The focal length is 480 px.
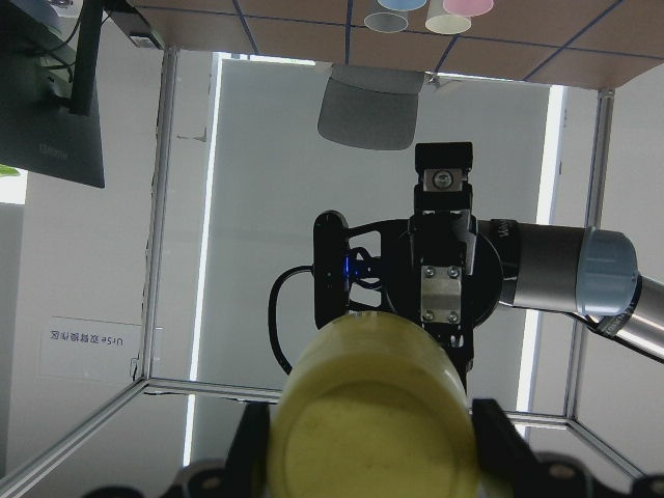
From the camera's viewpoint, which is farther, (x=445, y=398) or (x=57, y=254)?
(x=57, y=254)

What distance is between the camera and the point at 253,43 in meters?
1.20

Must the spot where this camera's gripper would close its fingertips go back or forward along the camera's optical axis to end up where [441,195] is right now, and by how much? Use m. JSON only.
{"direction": "forward", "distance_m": 0.077}

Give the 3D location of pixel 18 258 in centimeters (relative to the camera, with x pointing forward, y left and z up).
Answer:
(243.7, 160.2, -5.0)

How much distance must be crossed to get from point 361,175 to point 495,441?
7.759 ft

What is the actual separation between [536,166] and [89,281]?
7.664ft

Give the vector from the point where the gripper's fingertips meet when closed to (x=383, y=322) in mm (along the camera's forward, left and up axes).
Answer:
(9, -5, 32)

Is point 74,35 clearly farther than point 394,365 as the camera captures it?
Yes

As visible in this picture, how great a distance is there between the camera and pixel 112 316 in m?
2.45

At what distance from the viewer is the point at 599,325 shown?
45.3 centimetres

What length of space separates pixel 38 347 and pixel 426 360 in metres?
2.81

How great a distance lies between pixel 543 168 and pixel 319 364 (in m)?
2.57

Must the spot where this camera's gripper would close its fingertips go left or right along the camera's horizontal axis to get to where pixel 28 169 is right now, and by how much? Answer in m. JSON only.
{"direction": "left", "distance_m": 0.613}

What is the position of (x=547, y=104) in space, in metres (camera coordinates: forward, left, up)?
(2.425, -1.072, 0.729)

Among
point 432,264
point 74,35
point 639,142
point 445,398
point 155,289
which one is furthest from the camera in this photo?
point 639,142

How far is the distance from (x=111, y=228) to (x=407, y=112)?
1558mm

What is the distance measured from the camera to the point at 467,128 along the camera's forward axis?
7.979ft

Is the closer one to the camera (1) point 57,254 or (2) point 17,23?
(2) point 17,23

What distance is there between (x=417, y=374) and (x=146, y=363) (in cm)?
129.8

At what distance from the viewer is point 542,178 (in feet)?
8.01

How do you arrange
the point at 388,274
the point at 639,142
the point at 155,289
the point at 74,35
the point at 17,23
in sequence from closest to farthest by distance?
1. the point at 388,274
2. the point at 17,23
3. the point at 74,35
4. the point at 155,289
5. the point at 639,142

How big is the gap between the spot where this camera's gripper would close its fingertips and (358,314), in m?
0.04

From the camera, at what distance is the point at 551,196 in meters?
2.43

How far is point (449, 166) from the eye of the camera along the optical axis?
23.3 cm

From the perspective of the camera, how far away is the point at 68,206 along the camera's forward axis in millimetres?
2426

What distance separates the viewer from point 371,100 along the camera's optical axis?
6.770 ft

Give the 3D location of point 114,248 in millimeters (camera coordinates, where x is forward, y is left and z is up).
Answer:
(2438, 1109, 3)
